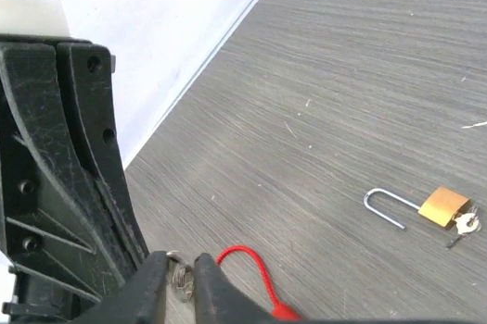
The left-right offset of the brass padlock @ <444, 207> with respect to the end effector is 22 cm to the right.
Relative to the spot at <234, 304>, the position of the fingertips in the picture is higher.
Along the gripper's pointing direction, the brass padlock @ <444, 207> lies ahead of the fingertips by 13 cm.
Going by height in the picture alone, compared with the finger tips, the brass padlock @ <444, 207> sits higher.
